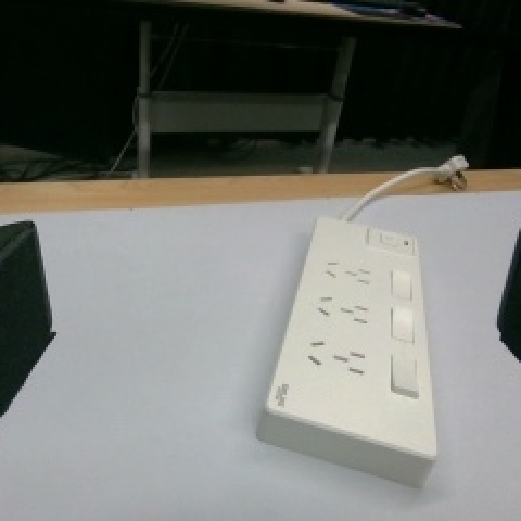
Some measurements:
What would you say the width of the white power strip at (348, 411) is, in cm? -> roughly 8.6 cm
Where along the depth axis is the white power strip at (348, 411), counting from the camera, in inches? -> The camera is 9.5 in from the white power strip at (348, 411).
